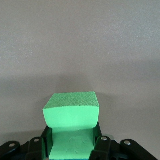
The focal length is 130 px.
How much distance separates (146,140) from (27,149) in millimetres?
179

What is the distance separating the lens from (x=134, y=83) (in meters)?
0.18

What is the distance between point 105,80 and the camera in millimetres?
186

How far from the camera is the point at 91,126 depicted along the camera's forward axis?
0.13 metres

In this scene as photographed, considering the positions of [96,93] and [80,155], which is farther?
[96,93]

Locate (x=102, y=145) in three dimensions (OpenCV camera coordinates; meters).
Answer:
(0.019, 0.054, 0.105)

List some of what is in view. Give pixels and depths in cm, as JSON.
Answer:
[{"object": "green foam cube", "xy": [71, 115], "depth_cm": 12.7}]

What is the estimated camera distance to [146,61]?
180mm

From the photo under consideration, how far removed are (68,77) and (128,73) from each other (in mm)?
87

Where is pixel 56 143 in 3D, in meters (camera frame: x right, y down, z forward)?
(-0.024, 0.065, 0.131)

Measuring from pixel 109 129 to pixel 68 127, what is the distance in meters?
0.09

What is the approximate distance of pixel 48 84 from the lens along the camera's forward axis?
188 millimetres

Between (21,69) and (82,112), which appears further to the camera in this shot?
(21,69)

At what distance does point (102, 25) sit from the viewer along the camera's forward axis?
173mm

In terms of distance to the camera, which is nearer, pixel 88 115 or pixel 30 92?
pixel 88 115

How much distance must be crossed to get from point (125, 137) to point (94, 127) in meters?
0.09

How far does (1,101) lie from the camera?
19.4cm

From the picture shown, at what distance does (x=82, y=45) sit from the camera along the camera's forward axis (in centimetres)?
17.8
